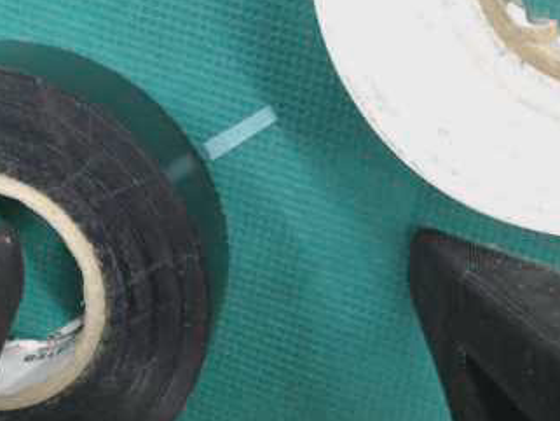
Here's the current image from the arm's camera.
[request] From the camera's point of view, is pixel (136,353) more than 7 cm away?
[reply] yes
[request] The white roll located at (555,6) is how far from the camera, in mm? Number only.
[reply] 158
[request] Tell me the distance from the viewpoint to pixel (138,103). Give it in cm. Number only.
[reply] 16.2
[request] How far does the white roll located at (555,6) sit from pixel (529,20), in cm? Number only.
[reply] 1.2
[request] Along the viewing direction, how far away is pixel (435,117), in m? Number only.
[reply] 0.147
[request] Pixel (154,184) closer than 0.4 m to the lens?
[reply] yes
